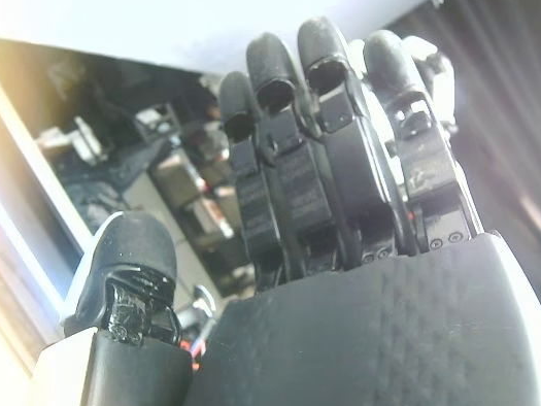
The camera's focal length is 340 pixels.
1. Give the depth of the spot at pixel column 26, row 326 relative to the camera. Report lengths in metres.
about 0.465 metres
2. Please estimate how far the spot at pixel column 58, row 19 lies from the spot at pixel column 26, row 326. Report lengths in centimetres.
about 37.5 centimetres
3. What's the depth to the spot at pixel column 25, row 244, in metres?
about 0.510 metres
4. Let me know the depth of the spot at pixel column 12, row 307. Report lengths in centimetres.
about 46.8 centimetres
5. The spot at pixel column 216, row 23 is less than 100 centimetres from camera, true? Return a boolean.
true
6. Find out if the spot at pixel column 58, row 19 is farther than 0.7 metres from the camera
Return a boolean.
false
